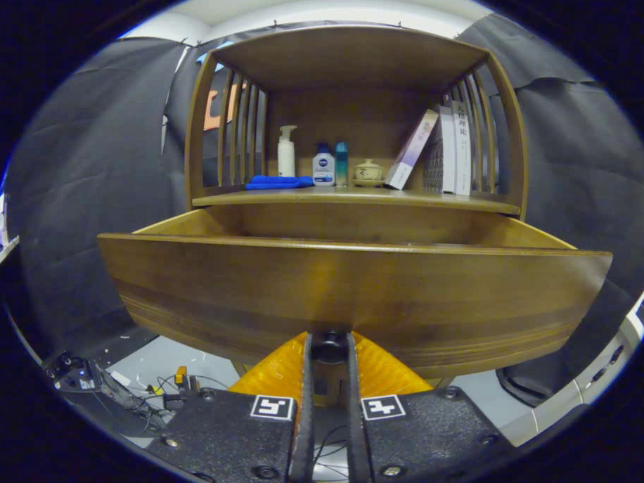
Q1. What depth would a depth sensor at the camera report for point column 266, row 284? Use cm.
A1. 14.0

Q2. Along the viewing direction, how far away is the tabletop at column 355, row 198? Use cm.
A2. 29.4

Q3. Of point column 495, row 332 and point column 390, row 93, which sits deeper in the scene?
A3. point column 390, row 93

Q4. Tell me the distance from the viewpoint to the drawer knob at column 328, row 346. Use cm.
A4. 12.0

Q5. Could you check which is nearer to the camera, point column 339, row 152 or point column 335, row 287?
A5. point column 335, row 287

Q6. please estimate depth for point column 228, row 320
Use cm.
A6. 15.8

